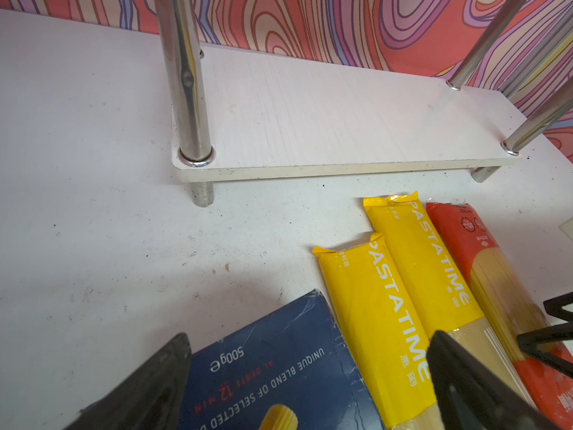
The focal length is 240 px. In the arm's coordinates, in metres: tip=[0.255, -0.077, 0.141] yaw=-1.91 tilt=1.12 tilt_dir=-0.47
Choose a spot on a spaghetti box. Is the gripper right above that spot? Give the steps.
Spaghetti box: pixel (282, 369)
Spot straight below the gripper: (277, 367)
Error right in the picture ~ 0.003 m
Error up in the picture ~ -0.001 m
Picture right, in the arm's axes = (cos(yaw), sin(yaw)) = (cos(-1.91), sin(-1.91)) = (-0.333, -0.943)
Picture up, in the arm's axes = (-sin(yaw), cos(yaw)) = (0.943, -0.333)
Move = error right * picture right + error up * picture up = 0.003 * (-0.333, -0.943) + (-0.001) * (0.943, -0.333) = (-0.002, -0.002) m
Target = tip + move = (0.255, -0.077) + (-0.002, -0.002) = (0.253, -0.079) m
Length of the move = sqrt((-0.002)**2 + (-0.002)**2) = 0.003 m
Lined up (within 0.02 m)? 0.003 < 0.02, so yes
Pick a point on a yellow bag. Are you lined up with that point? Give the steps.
Yellow bag: pixel (385, 336)
Spot straight below the gripper: (277, 367)
Error right in the picture ~ 0.103 m
Error up in the picture ~ 0.028 m
Picture right, in the arm's axes = (cos(yaw), sin(yaw)) = (cos(-1.91), sin(-1.91)) = (-0.333, -0.943)
Picture up, in the arm's axes = (-sin(yaw), cos(yaw)) = (0.943, -0.333)
Move = error right * picture right + error up * picture up = 0.103 * (-0.333, -0.943) + 0.028 * (0.943, -0.333) = (-0.008, -0.106) m
Target = tip + move = (0.255, -0.077) + (-0.008, -0.106) = (0.247, -0.183) m
Length of the move = sqrt((-0.008)**2 + (-0.106)**2) = 0.106 m
Lined up (within 0.02 m)? 0.106 >= 0.02, so no
